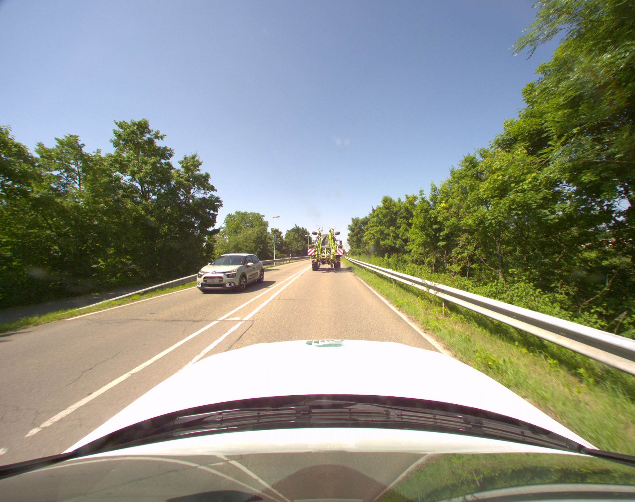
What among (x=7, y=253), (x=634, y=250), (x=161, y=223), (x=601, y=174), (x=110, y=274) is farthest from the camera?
(x=161, y=223)

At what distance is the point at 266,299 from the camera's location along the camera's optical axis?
754 centimetres

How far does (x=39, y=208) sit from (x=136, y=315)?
11.8 metres

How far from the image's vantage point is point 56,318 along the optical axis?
5.56 m

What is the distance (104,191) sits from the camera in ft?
43.9

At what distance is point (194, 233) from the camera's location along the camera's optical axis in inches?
837

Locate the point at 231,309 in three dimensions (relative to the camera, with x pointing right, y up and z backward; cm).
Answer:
(-241, -156, -632)

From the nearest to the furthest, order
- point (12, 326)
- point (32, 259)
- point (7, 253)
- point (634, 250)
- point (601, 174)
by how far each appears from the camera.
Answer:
point (12, 326), point (601, 174), point (634, 250), point (7, 253), point (32, 259)

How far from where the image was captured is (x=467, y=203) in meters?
12.6

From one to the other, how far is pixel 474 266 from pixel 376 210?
18.7m

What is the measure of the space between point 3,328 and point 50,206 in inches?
318

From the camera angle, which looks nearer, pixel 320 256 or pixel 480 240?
pixel 480 240

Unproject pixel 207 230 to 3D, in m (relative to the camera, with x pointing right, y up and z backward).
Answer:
(-10.33, 1.73, -21.52)

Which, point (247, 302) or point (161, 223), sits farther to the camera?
point (161, 223)

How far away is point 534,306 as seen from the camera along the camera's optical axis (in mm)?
6277

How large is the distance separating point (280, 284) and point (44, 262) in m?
11.3

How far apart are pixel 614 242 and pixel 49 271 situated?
25559mm

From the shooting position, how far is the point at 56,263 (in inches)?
472

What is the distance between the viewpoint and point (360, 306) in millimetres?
6424

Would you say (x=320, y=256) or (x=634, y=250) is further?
(x=320, y=256)

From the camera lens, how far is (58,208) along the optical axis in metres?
10.6

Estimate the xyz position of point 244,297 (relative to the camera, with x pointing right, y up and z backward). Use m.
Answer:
(-2.59, -1.58, -7.91)

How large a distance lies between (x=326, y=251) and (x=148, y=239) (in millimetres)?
12273
